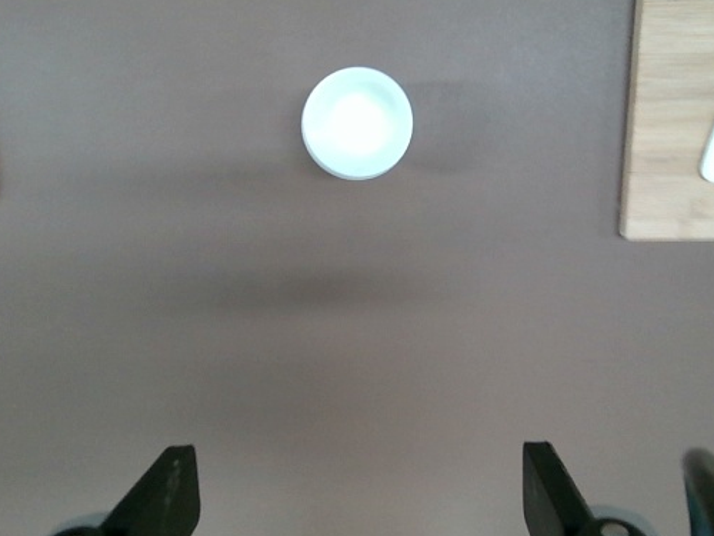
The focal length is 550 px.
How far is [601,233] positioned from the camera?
46.2 cm

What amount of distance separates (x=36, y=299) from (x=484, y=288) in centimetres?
42.1

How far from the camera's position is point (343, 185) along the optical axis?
477 millimetres

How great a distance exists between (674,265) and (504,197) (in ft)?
0.529

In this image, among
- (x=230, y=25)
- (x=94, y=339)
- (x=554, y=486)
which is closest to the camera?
(x=554, y=486)

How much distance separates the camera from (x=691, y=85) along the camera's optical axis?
1.349 feet

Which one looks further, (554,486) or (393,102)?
(393,102)

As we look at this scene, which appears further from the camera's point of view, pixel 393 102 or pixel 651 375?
pixel 651 375

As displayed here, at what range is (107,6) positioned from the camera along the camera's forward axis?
46.0cm

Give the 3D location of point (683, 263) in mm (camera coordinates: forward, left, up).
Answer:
(461, -284, 4)

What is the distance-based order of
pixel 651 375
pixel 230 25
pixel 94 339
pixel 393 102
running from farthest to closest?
pixel 94 339 > pixel 651 375 > pixel 230 25 > pixel 393 102

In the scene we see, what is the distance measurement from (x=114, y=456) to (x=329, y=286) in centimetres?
29.3

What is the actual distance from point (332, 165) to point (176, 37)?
0.599 feet

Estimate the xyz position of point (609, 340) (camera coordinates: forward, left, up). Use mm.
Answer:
(488, -229, -66)

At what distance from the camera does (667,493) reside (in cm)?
52.5

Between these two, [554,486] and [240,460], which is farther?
[240,460]

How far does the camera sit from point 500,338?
1.639 ft

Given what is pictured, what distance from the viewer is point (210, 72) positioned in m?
0.464

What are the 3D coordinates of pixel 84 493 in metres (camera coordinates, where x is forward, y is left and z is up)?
(0.602, 0.283, -0.235)

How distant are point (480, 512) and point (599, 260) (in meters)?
0.280

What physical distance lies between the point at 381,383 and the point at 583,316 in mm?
195

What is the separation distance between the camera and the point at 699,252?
456 mm

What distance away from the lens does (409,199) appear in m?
0.474
